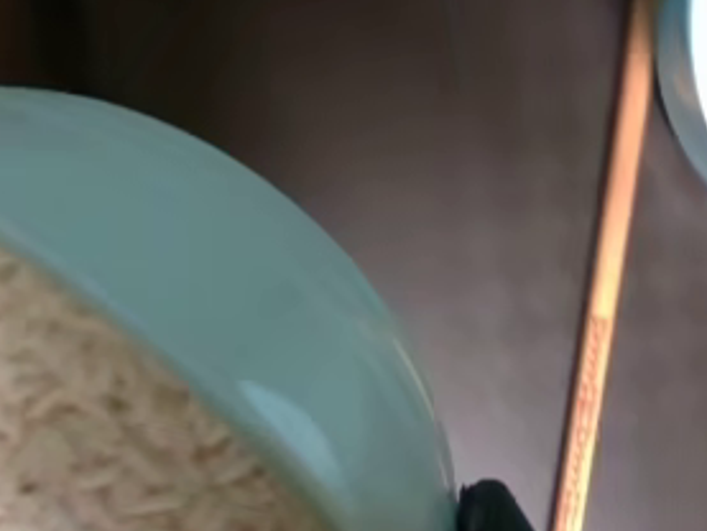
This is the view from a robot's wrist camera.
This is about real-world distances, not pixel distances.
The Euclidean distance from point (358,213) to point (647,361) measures 3.6 inches.
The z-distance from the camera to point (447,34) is 8.4 inches.
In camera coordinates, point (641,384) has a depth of 8.9 inches.
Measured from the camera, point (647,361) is 8.9 inches away.
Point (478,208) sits 8.6 inches from the camera.
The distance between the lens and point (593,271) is 8.7 inches.
